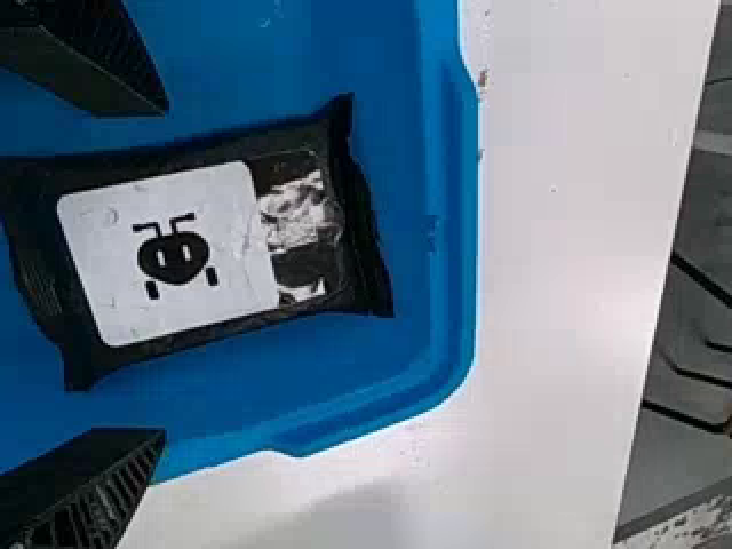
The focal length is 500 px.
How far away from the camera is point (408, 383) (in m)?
0.193

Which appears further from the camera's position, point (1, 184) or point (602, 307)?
point (602, 307)

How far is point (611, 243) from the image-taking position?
0.301 metres

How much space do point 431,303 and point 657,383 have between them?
189.0cm

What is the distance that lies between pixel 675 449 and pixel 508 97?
2283 millimetres

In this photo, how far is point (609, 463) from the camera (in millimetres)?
408

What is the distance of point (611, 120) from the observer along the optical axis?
26.2 centimetres

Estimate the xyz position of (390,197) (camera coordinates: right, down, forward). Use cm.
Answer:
(0.9, -2.9, 18.5)

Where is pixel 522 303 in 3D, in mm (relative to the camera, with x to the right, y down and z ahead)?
(93, 17, 296)

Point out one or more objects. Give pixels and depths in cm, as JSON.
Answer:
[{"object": "black packet", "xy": [216, 245], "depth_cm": 19.0}]

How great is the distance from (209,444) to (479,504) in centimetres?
26.2

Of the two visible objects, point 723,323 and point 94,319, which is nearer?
point 94,319

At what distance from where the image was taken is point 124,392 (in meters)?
0.195

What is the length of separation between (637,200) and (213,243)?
0.244 m

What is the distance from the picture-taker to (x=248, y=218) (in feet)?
0.627

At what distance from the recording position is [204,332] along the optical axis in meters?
0.203

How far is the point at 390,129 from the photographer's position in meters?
0.170

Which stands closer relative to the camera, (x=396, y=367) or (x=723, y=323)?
(x=396, y=367)
